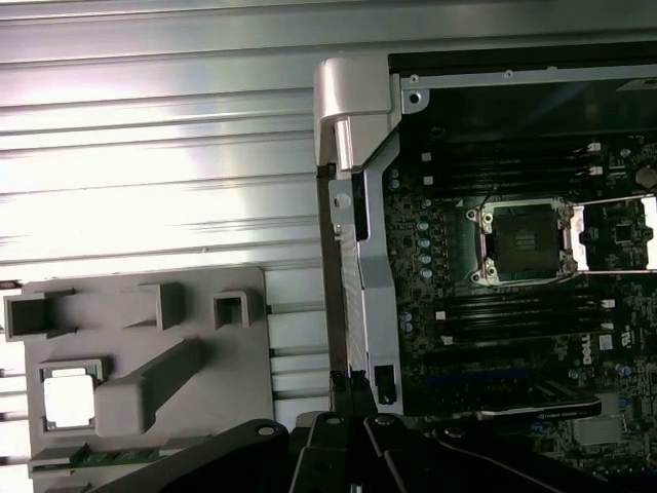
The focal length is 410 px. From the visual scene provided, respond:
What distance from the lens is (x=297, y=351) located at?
0.371m

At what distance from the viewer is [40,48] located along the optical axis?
0.370 meters

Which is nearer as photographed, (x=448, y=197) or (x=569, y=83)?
(x=569, y=83)

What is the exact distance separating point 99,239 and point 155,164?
8.6cm

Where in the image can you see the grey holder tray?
(155, 298)

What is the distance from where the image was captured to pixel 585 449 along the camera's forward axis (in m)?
0.360

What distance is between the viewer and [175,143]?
0.372 metres

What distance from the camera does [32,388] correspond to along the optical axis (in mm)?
361

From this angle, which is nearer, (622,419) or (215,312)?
(215,312)

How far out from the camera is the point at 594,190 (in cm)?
36.2

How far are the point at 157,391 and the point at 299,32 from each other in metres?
0.325

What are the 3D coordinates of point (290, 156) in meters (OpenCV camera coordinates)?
(-0.033, -0.089, 0.373)

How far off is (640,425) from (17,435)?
56.3 centimetres

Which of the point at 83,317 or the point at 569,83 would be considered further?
the point at 83,317

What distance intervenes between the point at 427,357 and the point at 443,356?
0.57 inches

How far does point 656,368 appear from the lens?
0.362 m

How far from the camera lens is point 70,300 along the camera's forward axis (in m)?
0.364

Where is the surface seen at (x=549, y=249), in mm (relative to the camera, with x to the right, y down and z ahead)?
(198, -5, 358)

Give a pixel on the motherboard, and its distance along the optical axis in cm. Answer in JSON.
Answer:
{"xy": [432, 268], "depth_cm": 35.7}
